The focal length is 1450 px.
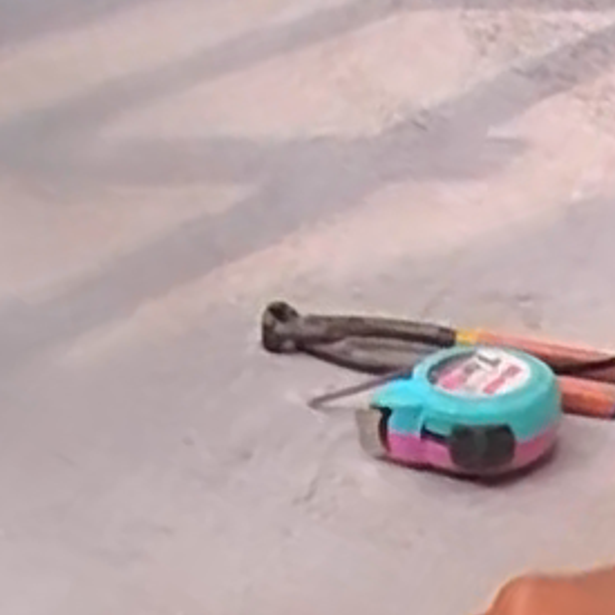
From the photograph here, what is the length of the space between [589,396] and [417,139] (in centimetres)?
37.8

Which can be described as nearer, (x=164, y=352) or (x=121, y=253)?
(x=164, y=352)

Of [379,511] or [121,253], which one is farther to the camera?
[121,253]

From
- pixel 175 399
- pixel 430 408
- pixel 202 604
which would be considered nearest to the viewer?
pixel 202 604

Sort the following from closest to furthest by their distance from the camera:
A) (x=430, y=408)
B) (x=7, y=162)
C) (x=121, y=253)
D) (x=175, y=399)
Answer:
(x=430, y=408) → (x=175, y=399) → (x=121, y=253) → (x=7, y=162)

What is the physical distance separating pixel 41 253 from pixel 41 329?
3.67 inches

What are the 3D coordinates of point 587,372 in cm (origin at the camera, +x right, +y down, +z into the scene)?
(14.3, 3.3, 73.1)

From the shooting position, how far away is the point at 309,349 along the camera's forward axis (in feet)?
2.565

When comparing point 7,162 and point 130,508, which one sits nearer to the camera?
point 130,508

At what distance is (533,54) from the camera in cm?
120.2

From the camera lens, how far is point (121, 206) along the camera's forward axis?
3.184 ft

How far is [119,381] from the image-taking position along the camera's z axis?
0.772 meters

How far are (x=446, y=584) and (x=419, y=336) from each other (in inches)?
7.78

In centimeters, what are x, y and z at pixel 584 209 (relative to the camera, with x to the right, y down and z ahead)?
(18.4, -6.6, 95.6)

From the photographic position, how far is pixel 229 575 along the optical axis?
0.629 metres

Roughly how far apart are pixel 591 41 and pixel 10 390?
66.9cm

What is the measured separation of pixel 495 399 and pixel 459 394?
0.060ft

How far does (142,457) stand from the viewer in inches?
27.68

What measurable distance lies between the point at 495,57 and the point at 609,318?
1.409 feet

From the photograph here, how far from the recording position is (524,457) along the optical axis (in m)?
0.678

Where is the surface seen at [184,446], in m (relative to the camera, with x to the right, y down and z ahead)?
(-0.059, 0.067, 0.710)

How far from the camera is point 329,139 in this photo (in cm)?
105.6

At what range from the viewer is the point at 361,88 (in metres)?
1.122
